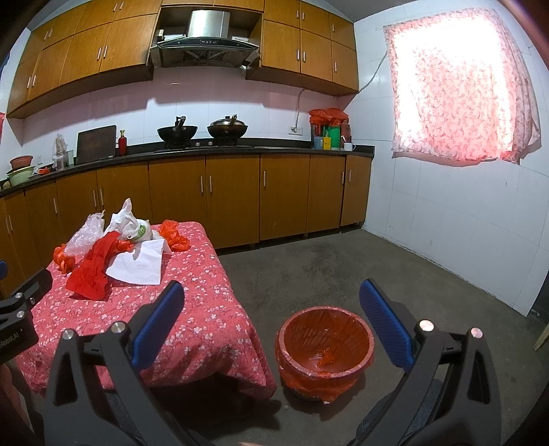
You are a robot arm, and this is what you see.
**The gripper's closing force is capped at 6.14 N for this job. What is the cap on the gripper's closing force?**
6.14 N

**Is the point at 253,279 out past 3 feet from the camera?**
Yes.

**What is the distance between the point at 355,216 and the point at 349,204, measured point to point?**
Approximately 0.6 feet.

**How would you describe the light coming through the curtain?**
Bright, partly washed out

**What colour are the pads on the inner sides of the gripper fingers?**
Blue

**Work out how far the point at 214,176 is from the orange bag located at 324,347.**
Approximately 3.8 feet.

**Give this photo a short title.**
Kitchen with a covered table and empty tub

